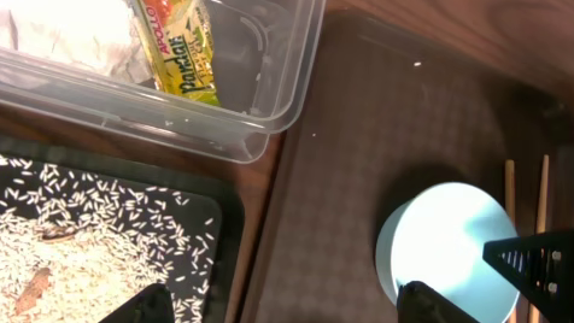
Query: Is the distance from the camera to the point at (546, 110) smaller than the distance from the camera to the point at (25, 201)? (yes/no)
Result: no
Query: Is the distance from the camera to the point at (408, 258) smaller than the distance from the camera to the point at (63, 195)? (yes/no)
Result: no
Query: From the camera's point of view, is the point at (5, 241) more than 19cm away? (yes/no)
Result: yes
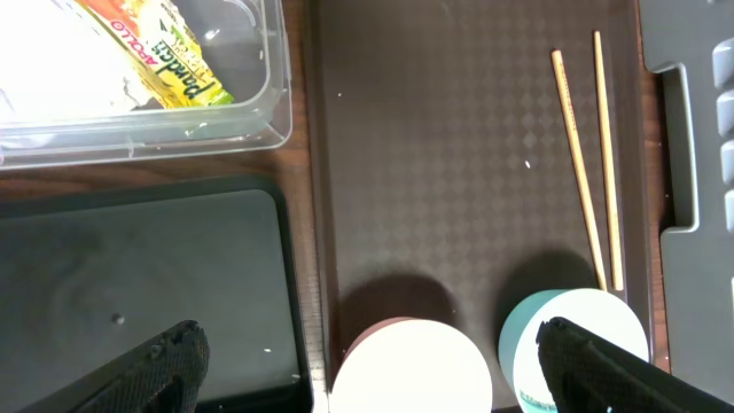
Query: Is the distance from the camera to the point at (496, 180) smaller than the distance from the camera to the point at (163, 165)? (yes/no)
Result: no
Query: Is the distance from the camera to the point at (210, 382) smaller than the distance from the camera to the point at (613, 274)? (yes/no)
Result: yes
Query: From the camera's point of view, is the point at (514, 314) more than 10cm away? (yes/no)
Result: yes
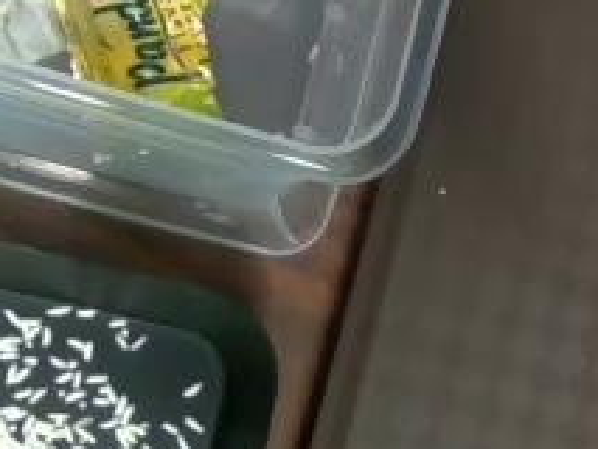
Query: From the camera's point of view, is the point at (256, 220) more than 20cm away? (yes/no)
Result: yes
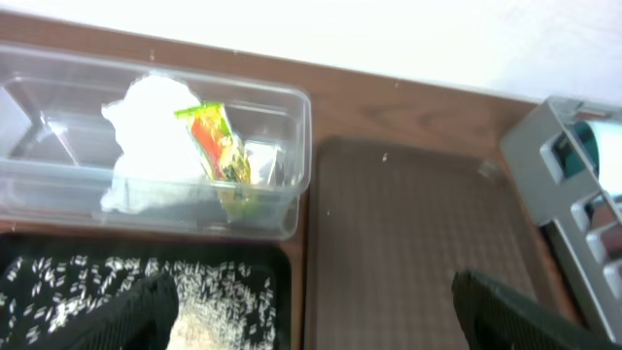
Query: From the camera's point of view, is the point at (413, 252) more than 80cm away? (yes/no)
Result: no
